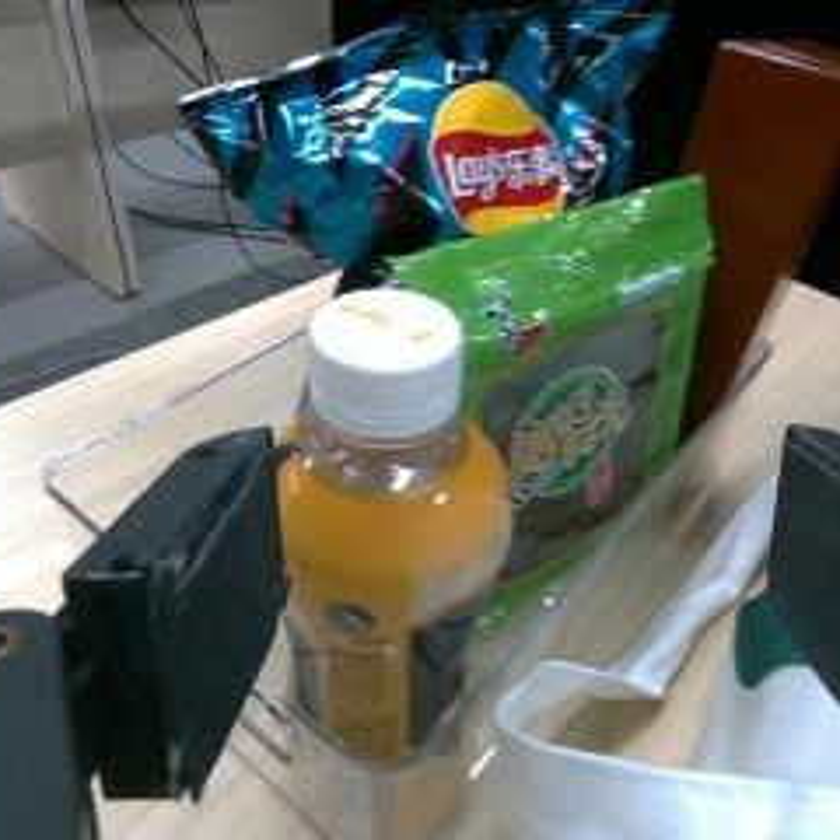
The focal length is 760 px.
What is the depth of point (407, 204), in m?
0.23
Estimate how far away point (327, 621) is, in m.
0.16
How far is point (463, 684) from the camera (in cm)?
20.0
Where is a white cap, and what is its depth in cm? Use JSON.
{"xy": [383, 330], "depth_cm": 14.6}
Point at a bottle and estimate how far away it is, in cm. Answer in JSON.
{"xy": [393, 502], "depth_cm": 15.5}
